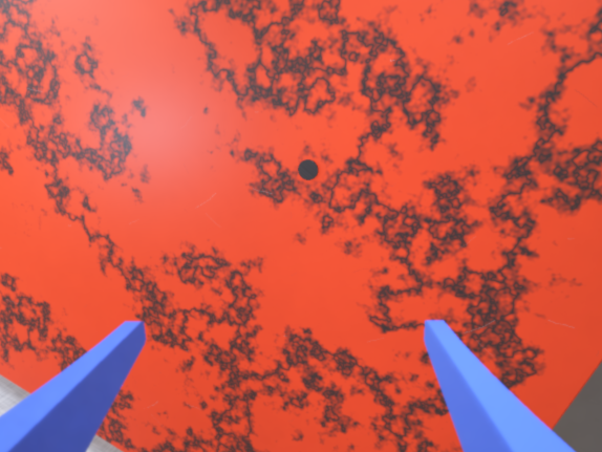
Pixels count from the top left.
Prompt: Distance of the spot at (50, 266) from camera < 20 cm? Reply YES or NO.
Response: NO

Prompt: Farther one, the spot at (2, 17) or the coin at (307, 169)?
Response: spot at (2, 17)

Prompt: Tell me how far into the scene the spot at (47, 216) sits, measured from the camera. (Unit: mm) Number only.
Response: 496

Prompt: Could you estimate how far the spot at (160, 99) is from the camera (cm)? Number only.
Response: 40.9

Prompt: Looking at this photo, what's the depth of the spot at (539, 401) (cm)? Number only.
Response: 37.0

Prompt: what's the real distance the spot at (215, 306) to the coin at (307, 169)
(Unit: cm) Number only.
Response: 18.1

